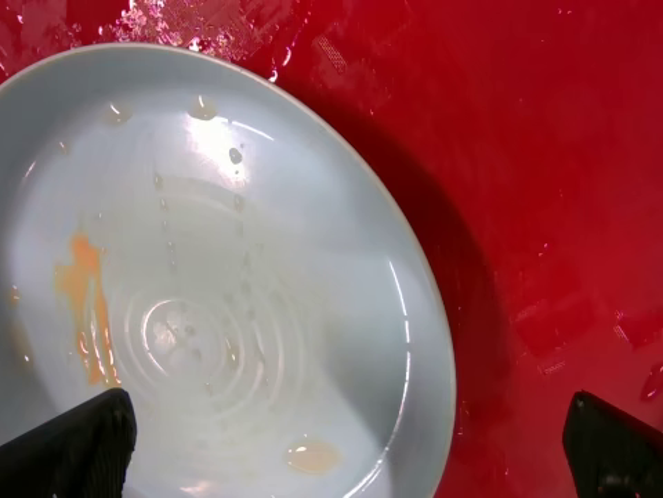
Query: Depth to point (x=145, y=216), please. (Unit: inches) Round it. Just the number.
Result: 6
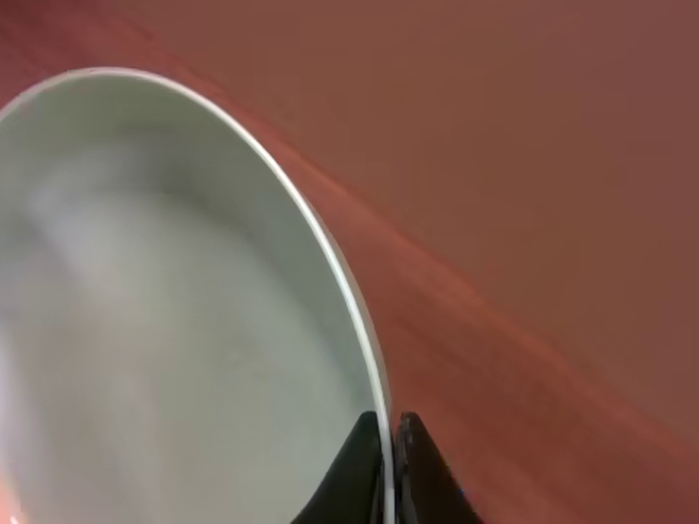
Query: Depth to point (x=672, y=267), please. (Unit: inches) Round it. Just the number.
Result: 13
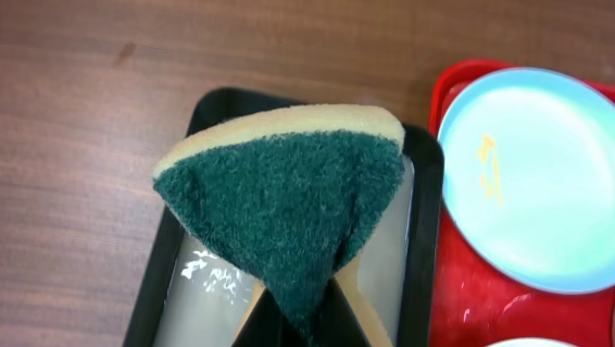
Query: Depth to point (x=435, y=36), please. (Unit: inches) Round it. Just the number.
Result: 13
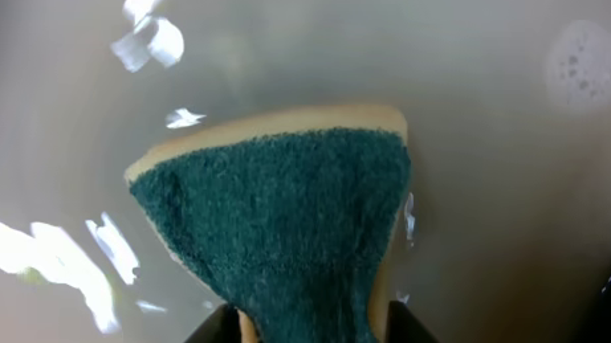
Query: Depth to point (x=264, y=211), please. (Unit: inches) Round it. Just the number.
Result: 3
